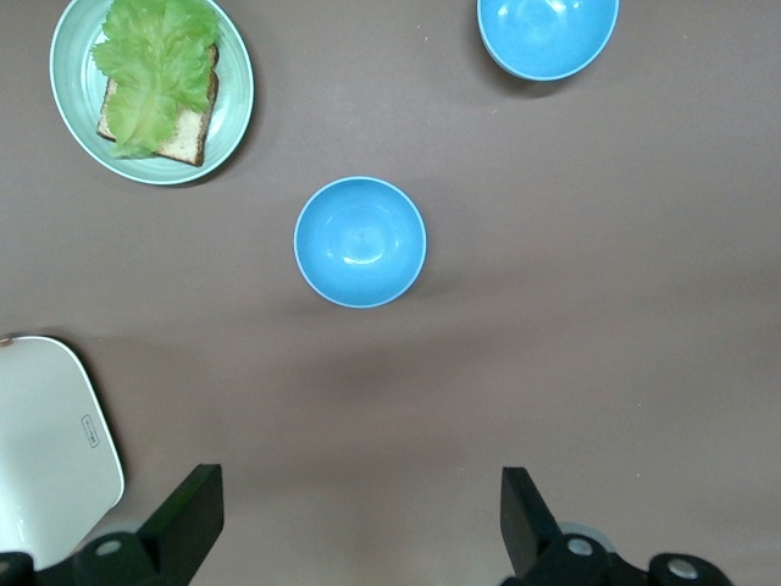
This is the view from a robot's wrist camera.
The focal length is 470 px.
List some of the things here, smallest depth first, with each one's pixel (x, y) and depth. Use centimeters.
1. green lettuce leaf: [155, 51]; 45.8 cm
2. light green plate: [78, 87]; 48.1 cm
3. blue bowl: [531, 39]; 48.4 cm
4. bread slice: [187, 145]; 48.8 cm
5. blue bowl: [359, 242]; 51.6 cm

